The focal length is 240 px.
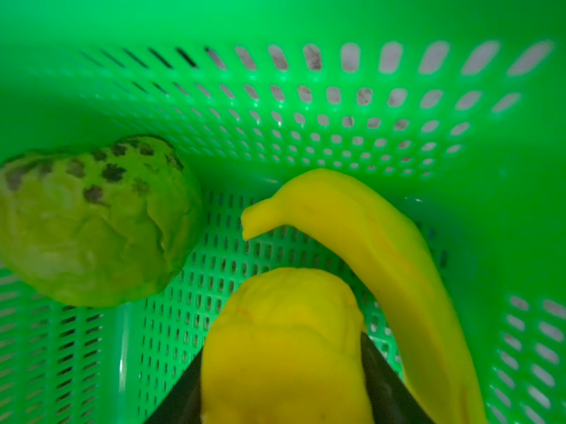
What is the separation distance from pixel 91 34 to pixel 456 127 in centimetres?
10.2

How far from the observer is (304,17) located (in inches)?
1.86

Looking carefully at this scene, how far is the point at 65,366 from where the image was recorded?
0.14m

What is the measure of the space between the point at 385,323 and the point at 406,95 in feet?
0.33

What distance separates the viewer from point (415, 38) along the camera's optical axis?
46mm

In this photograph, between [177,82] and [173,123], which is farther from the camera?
[173,123]

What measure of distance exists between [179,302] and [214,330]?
0.09 meters

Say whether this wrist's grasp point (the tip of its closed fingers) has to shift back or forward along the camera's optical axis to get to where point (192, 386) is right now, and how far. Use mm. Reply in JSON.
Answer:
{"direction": "back", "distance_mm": 27}

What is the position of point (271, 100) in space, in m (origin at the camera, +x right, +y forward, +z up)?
(-0.003, 0.074, 0.033)

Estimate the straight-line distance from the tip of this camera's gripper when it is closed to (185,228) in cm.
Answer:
6.3

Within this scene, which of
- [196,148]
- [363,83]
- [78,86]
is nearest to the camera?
[363,83]

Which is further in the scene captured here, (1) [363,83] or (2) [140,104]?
(2) [140,104]

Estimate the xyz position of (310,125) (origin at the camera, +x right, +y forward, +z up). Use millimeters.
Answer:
(10, 82, 28)

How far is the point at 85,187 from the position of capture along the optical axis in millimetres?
80

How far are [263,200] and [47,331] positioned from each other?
135 millimetres

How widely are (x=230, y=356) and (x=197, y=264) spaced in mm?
86

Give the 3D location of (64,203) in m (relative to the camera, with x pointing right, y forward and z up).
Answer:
(-0.071, 0.079, 0.003)

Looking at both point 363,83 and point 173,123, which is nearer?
point 363,83

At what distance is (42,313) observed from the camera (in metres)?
0.13

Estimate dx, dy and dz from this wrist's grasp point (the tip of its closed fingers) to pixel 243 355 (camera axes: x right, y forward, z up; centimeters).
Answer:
(-1.2, -2.9, 1.3)

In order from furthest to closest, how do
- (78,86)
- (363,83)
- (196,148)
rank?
(196,148)
(78,86)
(363,83)

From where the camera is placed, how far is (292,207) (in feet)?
0.34

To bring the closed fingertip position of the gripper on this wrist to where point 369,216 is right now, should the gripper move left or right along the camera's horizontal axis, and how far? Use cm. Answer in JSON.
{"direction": "right", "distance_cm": 3.2}

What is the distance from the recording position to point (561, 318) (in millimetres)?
75

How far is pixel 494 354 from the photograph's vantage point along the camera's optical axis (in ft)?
0.33

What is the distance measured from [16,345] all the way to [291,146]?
0.534 feet

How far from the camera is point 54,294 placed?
0.299ft
